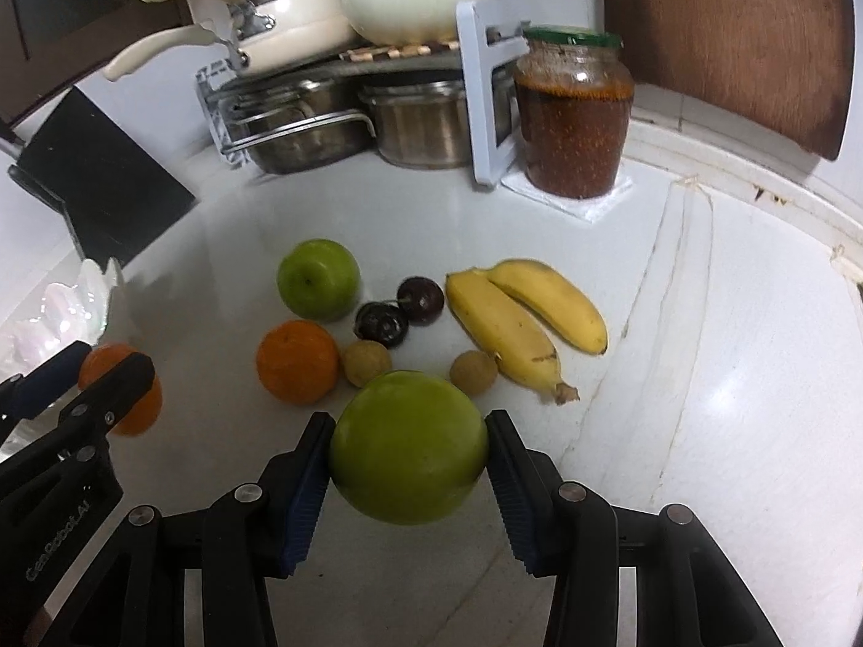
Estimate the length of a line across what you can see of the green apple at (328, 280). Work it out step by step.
Actual size ≈ 5.0 cm
Edge pixels: (277, 280), (359, 280)
Size in pixels = 359 - 277 = 82 px
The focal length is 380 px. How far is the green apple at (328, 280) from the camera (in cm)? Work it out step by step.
Depth = focal length * actual size / size in pixels = 380 * 5.0 / 82 = 23.2 cm
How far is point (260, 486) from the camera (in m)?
0.075
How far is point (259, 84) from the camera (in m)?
0.337
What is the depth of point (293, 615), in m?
0.122
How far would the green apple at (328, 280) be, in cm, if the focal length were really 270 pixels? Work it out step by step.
Depth = focal length * actual size / size in pixels = 270 * 5.0 / 82 = 16.5 cm
